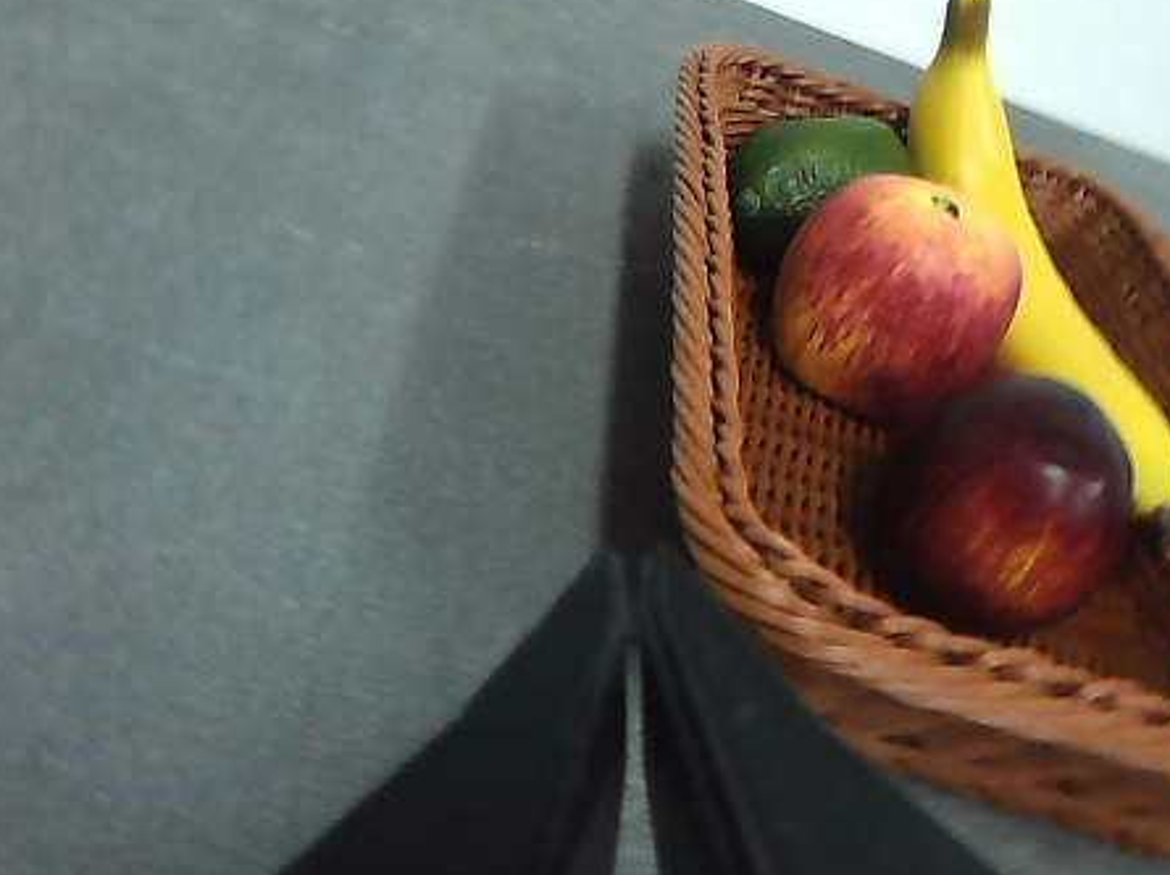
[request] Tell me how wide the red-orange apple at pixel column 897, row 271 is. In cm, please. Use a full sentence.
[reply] The span of the red-orange apple at pixel column 897, row 271 from edge to edge is 6.7 centimeters.
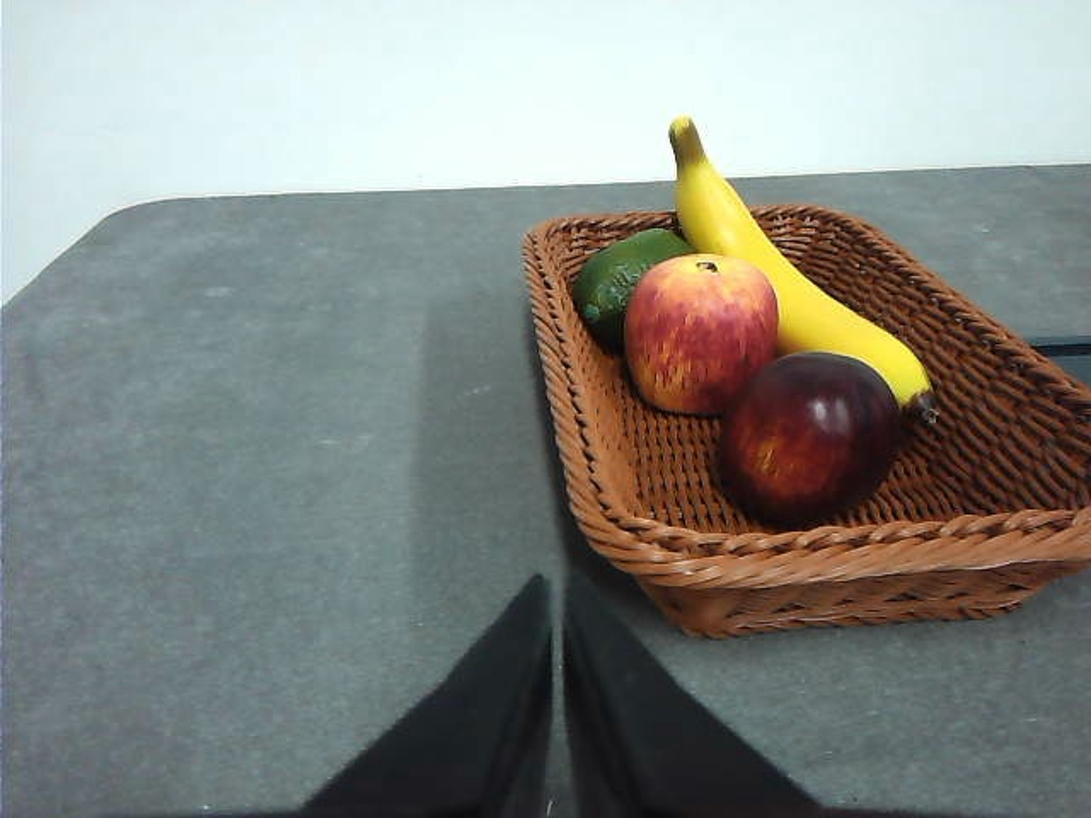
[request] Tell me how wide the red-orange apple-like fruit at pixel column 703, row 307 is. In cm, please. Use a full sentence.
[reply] The span of the red-orange apple-like fruit at pixel column 703, row 307 from edge to edge is 6.7 centimeters.
